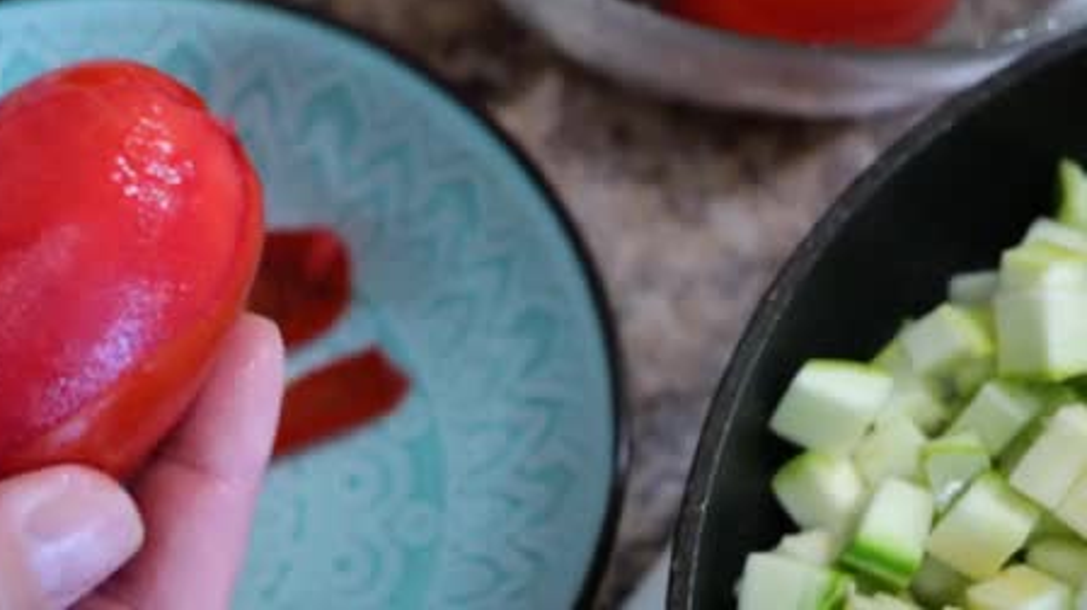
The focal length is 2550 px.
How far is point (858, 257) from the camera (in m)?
0.401
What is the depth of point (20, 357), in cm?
36.6
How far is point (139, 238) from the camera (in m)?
0.374
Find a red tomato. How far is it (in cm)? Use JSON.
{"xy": [47, 282], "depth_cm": 36.8}
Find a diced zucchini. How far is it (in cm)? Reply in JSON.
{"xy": [831, 405], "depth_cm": 39.0}
